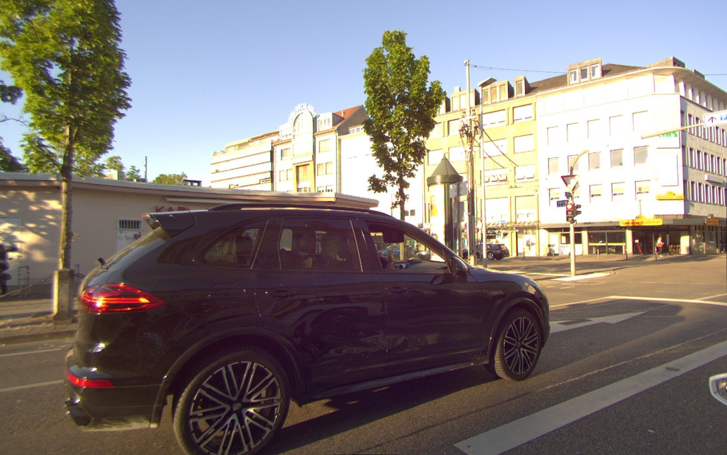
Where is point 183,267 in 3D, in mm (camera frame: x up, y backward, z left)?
(-229, -2376, 1166)

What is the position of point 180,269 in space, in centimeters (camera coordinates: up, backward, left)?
(-24, -239, 119)

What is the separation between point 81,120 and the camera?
24.9 feet

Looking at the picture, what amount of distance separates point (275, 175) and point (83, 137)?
53.5m

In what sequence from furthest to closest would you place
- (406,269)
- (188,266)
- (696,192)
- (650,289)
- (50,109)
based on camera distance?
(696,192) > (650,289) > (50,109) > (406,269) > (188,266)

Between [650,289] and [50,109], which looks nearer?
[50,109]

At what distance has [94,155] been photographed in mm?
8532

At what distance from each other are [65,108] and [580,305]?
37.1ft

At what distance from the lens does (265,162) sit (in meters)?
62.5

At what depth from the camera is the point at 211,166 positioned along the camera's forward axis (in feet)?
233

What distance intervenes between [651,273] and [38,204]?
80.7ft

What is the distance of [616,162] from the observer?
4048 cm

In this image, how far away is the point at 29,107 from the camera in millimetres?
7093

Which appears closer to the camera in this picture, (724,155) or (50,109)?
(50,109)

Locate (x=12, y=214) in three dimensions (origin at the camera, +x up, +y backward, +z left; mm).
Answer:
(573, -13899, 13197)

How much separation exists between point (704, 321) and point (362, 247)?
6425mm

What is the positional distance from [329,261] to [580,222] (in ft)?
126

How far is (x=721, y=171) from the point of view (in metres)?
40.5

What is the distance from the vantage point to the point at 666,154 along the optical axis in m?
33.7

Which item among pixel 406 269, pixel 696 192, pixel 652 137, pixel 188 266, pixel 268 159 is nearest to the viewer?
pixel 188 266

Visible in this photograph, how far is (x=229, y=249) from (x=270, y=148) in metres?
63.0

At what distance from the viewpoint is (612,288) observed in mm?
11062

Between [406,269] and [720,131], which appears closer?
[406,269]
